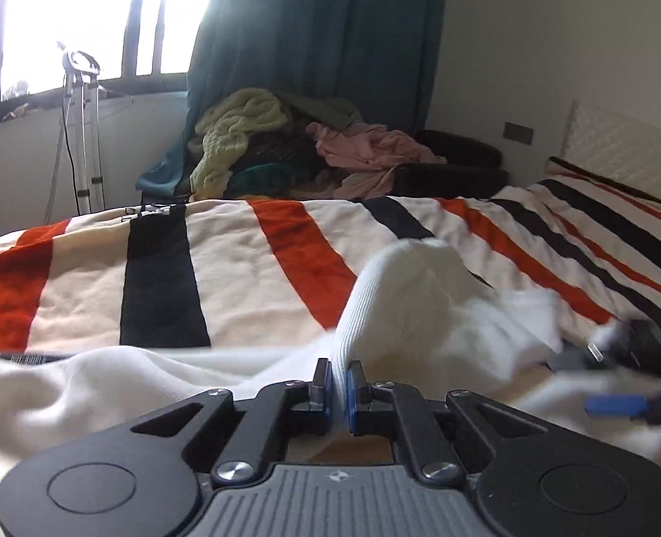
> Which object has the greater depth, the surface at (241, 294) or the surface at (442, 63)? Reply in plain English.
Between the surface at (442, 63) and the surface at (241, 294), the one that lies farther from the camera is the surface at (442, 63).
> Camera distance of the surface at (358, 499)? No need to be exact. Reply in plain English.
Relative to the camera, the surface at (358, 499) sits at a depth of 5 centimetres.
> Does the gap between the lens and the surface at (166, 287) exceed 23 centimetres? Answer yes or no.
yes
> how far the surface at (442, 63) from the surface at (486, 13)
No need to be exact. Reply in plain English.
The segment joining the surface at (442, 63) and the surface at (486, 13) has a length of 47 centimetres.
